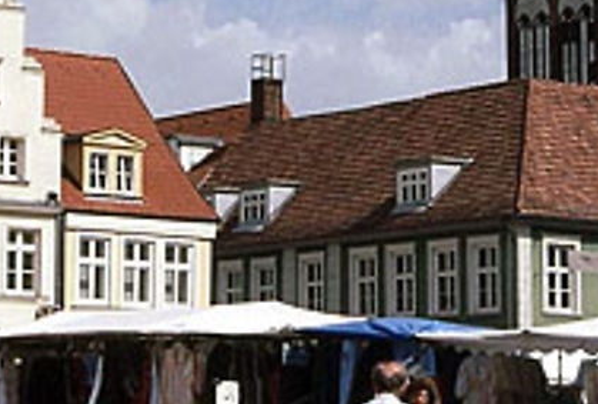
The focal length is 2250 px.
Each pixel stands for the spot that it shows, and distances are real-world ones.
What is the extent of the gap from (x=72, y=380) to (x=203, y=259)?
58.2 feet

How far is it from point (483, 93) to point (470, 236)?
4.52 meters

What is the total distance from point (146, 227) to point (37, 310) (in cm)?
306

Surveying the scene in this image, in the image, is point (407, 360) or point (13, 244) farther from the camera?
point (13, 244)

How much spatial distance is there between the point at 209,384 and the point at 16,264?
17.5 m

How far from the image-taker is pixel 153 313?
73.5 feet

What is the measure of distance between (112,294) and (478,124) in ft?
27.4

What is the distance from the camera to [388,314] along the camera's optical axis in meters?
44.0

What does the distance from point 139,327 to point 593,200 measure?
22863mm

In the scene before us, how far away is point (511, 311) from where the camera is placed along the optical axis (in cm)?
4143

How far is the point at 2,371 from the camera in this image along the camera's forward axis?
2684 cm

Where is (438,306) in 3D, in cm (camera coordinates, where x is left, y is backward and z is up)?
(-268, -4325, -199)

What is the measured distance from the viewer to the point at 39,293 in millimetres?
41365

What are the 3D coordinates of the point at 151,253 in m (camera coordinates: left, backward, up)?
(2.81, -43.14, -0.98)

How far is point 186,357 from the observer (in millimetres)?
23982

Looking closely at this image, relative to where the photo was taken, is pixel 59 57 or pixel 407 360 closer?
pixel 407 360

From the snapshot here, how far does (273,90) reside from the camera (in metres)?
54.2

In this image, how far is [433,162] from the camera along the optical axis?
43.8 m

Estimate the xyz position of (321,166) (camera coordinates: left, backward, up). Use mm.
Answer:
(-491, -48483, 767)

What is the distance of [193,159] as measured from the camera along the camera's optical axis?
2100 inches

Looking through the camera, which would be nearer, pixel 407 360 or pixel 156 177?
pixel 407 360
